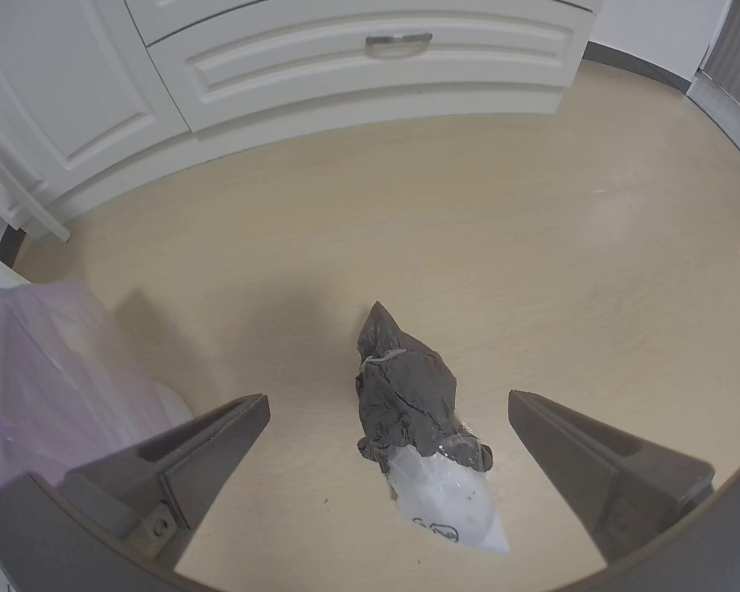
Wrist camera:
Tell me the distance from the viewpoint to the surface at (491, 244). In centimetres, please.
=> 33.1
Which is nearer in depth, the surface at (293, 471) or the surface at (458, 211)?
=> surface at (293, 471)
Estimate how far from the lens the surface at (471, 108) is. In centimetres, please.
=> 44.1
